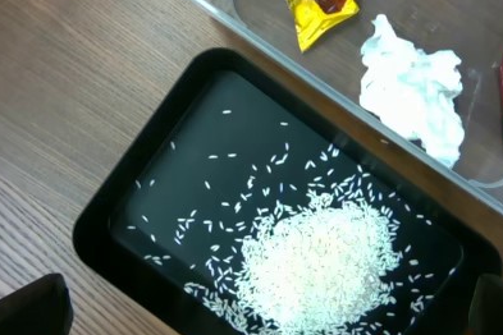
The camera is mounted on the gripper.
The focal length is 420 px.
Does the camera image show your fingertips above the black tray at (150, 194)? no
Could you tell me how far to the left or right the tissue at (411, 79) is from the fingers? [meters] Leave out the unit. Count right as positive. 0.097
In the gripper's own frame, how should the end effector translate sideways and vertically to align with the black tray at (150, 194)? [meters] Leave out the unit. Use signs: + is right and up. -0.100, -0.108
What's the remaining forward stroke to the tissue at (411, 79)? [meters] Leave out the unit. 0.217
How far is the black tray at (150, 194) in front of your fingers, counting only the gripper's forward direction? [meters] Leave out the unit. 0.213
